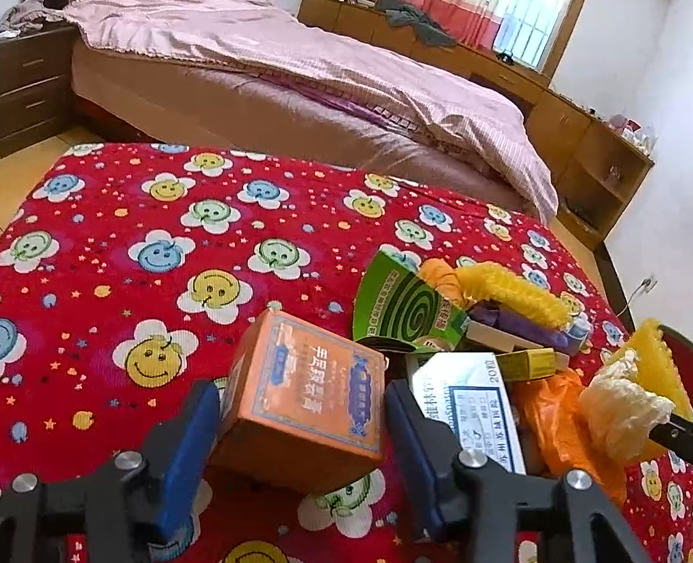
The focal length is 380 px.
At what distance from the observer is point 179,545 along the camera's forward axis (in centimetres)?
10.0

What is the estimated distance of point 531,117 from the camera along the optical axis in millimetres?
2611

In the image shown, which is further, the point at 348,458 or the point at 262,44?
the point at 262,44

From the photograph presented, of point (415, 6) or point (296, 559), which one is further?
point (415, 6)

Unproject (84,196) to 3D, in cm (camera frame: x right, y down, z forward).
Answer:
(-18.3, -6.2, 21.3)

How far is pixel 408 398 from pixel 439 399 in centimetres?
6.5

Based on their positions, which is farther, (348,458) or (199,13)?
(199,13)

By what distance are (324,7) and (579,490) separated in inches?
148.06

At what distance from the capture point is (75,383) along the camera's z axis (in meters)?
0.126

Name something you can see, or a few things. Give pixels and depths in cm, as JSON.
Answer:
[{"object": "green coil box", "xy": [401, 308], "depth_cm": 20.5}, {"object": "red smiley tablecloth", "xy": [114, 278], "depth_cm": 17.4}, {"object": "orange carton", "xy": [310, 393], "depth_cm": 10.7}, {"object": "nightstand", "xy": [16, 89], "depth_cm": 89.5}, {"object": "bed", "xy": [297, 71], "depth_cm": 92.0}]

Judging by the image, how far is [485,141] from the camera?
2.686 ft

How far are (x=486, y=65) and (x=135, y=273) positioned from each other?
327.4 centimetres

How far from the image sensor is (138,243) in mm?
199

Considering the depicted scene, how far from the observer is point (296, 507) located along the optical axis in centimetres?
12.6

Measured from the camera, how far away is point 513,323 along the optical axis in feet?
0.721

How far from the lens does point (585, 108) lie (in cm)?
263.8

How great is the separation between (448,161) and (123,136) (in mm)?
1187

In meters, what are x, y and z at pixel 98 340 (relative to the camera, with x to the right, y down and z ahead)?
(-0.114, 0.027, 0.145)
